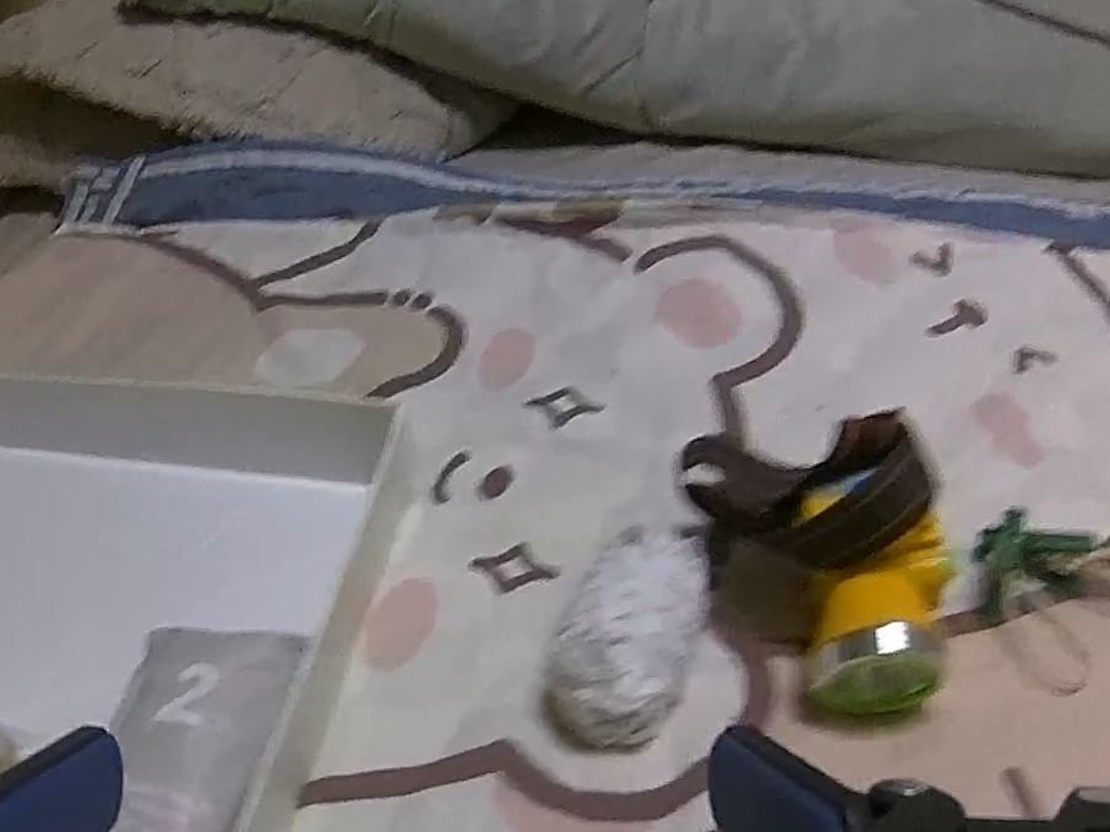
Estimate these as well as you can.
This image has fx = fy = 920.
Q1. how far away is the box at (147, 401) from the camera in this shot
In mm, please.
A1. 439 millimeters.

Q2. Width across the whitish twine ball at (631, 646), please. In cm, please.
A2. 5.0 centimeters.

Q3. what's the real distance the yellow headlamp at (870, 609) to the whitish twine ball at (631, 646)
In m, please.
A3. 0.084 meters.

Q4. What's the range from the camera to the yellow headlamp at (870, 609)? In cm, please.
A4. 28.2 centimeters.

